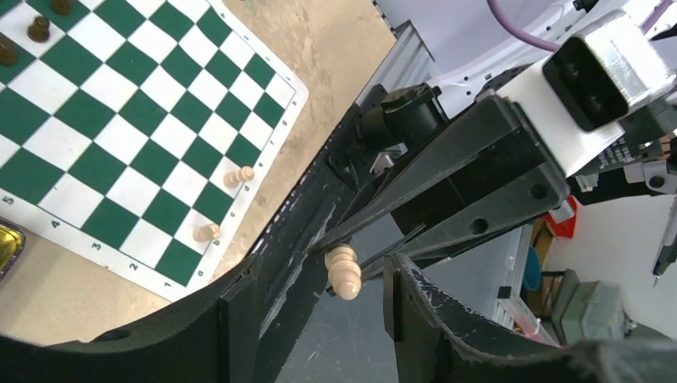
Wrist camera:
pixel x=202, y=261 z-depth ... 424 millimeters.
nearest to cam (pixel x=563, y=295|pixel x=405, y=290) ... Pixel x=405, y=290.
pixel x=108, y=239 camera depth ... 368 millimeters.
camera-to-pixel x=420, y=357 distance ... 81 millimeters.
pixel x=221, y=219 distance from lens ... 446 millimeters.
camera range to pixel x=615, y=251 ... 2488 millimeters.
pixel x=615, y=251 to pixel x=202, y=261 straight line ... 2860 millimeters.
